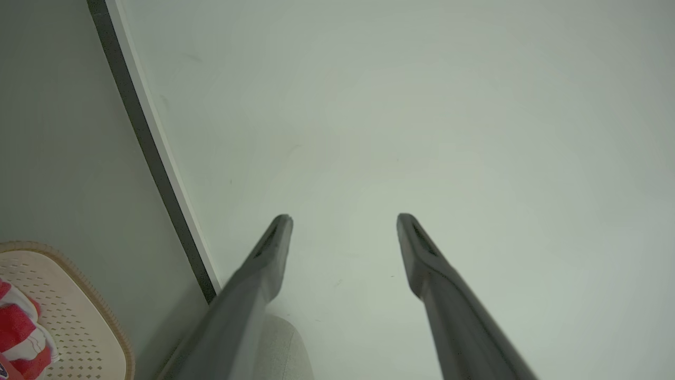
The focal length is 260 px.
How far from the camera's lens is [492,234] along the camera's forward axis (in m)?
0.687

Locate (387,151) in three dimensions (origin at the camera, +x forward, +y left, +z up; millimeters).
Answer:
(599, -117, 117)

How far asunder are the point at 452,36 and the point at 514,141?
0.272 m

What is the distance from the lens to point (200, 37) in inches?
19.88

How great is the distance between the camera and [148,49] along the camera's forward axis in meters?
0.518

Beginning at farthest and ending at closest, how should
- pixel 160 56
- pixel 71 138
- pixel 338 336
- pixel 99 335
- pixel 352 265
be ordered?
pixel 338 336
pixel 352 265
pixel 160 56
pixel 71 138
pixel 99 335

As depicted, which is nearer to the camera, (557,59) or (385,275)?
(557,59)

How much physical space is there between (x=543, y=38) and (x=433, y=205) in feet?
1.335

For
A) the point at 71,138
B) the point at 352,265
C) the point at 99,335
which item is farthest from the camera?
the point at 352,265

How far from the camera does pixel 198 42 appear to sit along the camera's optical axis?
0.510 meters

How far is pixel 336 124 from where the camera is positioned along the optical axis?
57.5 cm

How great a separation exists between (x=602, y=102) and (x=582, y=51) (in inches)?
4.83

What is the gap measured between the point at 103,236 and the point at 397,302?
779 mm

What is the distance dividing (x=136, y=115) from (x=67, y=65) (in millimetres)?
149

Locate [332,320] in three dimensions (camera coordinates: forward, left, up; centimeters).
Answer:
(86.7, 1.5, -40.5)

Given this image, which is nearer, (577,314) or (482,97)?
(482,97)

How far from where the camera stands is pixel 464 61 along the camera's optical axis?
509 mm

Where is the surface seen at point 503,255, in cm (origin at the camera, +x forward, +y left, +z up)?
(71.5, -47.0, -15.3)

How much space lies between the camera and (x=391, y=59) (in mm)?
514

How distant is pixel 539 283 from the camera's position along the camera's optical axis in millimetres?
752

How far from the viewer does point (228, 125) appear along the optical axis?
585 mm

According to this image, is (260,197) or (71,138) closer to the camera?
(71,138)

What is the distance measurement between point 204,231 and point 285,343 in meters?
0.375
